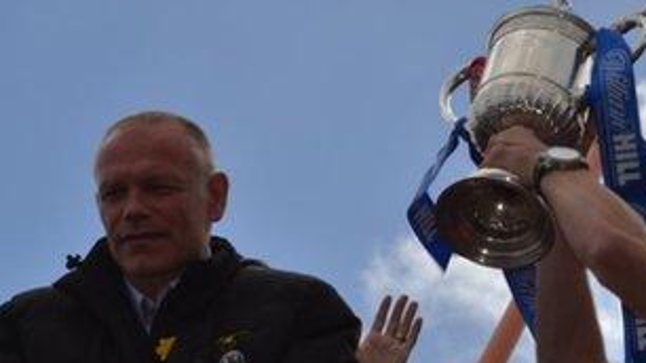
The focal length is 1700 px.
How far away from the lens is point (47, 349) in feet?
10.9

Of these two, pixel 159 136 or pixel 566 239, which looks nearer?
pixel 566 239

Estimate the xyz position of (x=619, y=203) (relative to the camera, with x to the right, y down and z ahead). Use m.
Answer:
(0.50, 0.04, 2.89)

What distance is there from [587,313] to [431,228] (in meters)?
0.40

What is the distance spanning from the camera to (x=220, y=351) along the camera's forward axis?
324cm

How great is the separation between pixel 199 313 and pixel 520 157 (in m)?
0.72

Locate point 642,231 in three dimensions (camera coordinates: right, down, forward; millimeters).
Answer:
(536, 83, 2847)

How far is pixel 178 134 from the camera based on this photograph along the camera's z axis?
367 cm

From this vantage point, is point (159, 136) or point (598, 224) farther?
point (159, 136)

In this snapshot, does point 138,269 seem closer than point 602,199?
No

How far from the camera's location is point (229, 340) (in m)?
3.26

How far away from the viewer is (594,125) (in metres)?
3.37

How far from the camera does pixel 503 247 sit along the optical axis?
10.0ft

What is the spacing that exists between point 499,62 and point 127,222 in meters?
0.82

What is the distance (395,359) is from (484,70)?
1.56 meters

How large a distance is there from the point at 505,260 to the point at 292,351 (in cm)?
47

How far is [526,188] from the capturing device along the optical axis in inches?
117

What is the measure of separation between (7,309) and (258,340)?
23.2 inches

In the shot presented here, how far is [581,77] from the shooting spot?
340 centimetres

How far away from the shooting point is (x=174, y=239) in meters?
3.49

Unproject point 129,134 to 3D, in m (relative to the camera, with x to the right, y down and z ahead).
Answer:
(-0.41, -0.10, 3.63)
